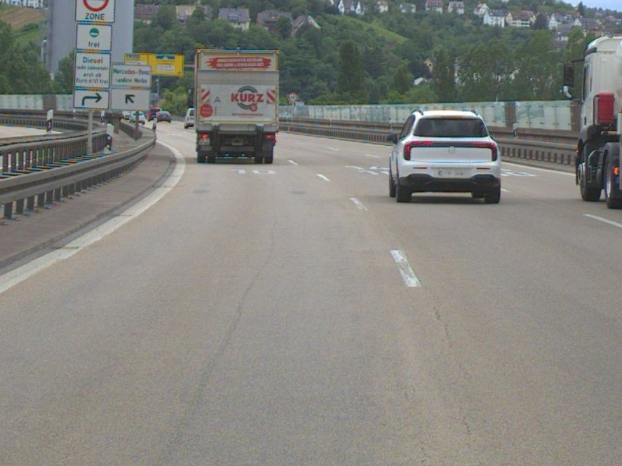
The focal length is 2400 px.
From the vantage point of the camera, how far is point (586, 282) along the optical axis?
74.0 ft

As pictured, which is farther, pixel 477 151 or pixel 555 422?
pixel 477 151

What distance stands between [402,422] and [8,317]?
661 centimetres

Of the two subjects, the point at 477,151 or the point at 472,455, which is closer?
the point at 472,455

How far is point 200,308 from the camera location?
19135 millimetres

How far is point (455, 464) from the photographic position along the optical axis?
10.8 m

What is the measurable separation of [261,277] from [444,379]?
8.85 m

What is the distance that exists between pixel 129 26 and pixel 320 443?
126 feet

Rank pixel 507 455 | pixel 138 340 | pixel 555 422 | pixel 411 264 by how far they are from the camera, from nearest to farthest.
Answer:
pixel 507 455
pixel 555 422
pixel 138 340
pixel 411 264

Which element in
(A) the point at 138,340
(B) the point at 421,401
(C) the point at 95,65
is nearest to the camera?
(B) the point at 421,401

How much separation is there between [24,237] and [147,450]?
16.7 metres

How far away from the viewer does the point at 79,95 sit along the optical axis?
49276mm

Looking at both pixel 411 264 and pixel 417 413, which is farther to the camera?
pixel 411 264

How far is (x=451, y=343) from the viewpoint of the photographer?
16522mm

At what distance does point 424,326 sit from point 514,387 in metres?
3.94

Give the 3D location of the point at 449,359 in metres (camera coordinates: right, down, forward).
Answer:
(0.88, 0.80, 15.34)

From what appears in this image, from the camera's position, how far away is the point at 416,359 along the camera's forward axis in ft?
50.4

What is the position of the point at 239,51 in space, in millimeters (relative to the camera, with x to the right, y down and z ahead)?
(-2189, -5525, 73472)

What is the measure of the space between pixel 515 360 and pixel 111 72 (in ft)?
114

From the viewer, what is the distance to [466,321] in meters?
18.1

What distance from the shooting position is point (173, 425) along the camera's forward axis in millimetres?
11974

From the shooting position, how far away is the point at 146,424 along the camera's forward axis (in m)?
12.0

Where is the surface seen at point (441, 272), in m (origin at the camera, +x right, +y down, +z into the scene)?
(1.30, 0.39, 23.93)
